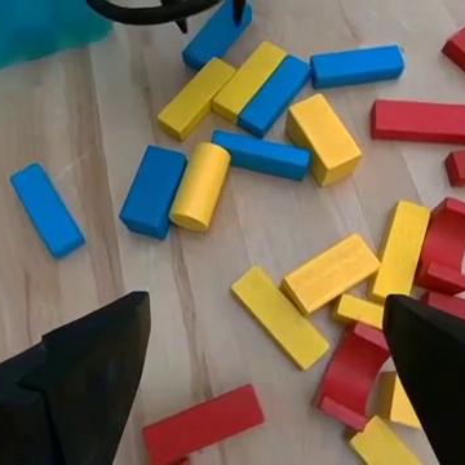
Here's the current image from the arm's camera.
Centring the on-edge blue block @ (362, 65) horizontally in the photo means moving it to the left.
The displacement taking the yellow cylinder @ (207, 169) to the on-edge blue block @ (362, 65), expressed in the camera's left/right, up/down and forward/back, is 13 cm to the right, 9 cm up and 4 cm forward.
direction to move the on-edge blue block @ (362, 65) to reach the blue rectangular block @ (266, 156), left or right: left
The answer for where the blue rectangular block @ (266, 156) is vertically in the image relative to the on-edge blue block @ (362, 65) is down.
